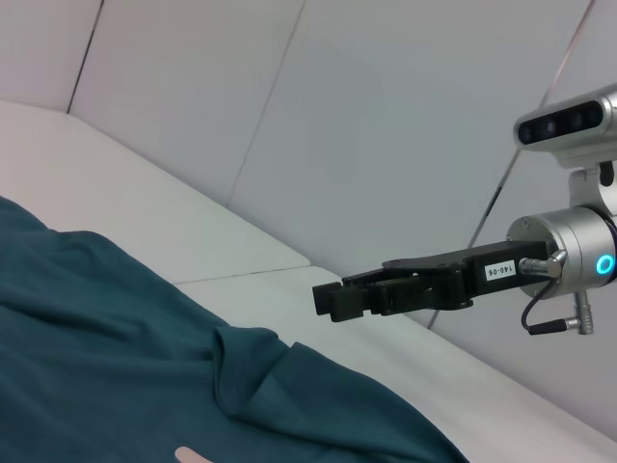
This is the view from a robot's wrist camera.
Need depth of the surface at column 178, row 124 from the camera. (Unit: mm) Around 1013 mm
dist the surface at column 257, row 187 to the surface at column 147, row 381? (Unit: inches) Around 22.6 in
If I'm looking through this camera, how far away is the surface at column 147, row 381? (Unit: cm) Around 40.2 cm
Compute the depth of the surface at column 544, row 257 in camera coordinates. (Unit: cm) Around 44.4 cm
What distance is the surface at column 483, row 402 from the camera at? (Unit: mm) Around 639 mm
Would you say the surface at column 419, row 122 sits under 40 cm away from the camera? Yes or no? No
